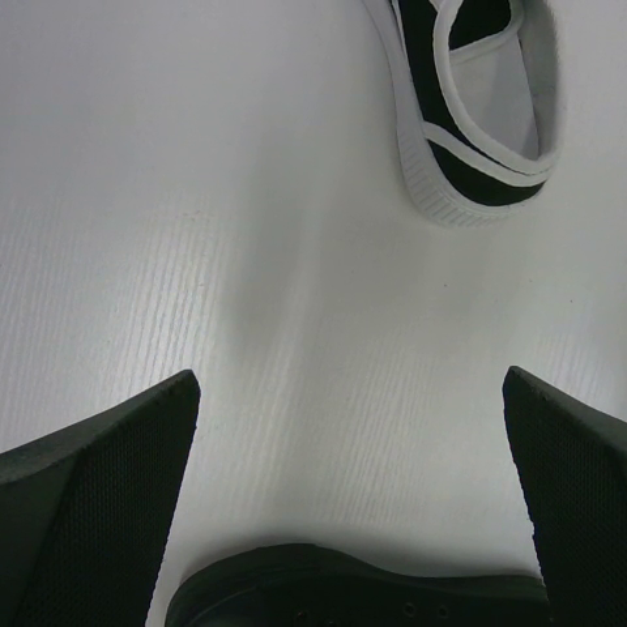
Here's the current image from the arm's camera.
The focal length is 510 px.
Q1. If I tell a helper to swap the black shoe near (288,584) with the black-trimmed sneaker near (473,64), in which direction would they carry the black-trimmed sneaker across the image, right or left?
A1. left

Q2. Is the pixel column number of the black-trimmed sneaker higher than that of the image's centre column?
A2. yes

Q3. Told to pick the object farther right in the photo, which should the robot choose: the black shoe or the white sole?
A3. the white sole

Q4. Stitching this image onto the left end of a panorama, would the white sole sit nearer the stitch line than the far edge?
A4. yes

